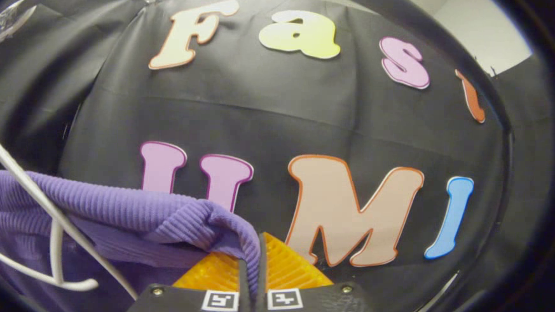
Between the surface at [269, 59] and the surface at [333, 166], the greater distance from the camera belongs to the surface at [269, 59].
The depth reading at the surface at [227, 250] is 107 millimetres.
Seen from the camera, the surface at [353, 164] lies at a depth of 422 millimetres.
